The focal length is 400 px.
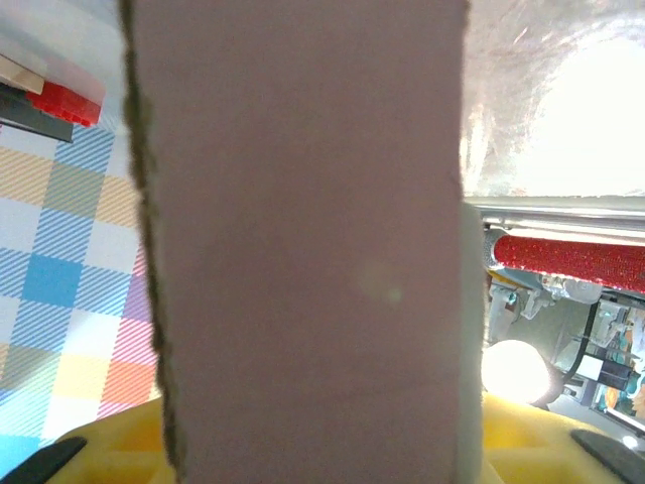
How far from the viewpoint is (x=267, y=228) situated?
2.13 inches

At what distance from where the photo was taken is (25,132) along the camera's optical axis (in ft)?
2.27

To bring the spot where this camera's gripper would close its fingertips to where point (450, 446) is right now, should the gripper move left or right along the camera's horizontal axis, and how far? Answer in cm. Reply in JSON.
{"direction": "right", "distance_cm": 1.8}

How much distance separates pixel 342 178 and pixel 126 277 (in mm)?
804

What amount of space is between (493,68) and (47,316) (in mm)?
854

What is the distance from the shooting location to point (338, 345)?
57mm

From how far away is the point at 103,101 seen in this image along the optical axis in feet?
1.22

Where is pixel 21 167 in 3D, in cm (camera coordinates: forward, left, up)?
(69.7, 52.7, 13.4)

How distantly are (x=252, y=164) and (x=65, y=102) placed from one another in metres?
0.39

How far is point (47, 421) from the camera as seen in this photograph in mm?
757

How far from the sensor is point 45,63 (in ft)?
0.90

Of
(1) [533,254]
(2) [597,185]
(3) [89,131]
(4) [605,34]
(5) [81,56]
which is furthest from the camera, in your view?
(3) [89,131]

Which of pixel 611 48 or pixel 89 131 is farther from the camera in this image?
pixel 89 131

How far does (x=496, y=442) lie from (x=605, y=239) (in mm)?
348

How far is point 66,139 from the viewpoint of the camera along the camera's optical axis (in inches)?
17.59

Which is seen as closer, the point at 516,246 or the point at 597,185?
the point at 597,185

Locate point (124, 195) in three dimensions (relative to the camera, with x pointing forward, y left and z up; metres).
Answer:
(0.745, 0.366, 0.091)

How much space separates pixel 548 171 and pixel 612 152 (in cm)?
5.0

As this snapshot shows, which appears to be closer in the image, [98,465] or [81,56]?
[98,465]

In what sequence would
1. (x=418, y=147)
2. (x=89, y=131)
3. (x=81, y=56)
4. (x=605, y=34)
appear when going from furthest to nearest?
(x=89, y=131), (x=81, y=56), (x=605, y=34), (x=418, y=147)

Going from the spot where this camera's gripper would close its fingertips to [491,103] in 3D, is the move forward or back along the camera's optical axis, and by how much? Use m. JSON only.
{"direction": "forward", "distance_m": 0.051}

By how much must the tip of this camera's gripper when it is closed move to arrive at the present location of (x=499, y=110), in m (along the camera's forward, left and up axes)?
(0.055, -0.067, 0.085)

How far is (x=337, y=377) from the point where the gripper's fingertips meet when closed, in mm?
38

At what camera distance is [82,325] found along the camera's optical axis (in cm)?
75.2

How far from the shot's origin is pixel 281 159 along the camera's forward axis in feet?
0.17

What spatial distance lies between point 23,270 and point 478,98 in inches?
32.82

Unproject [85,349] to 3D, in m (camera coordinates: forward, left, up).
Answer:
(0.758, 0.449, -0.205)
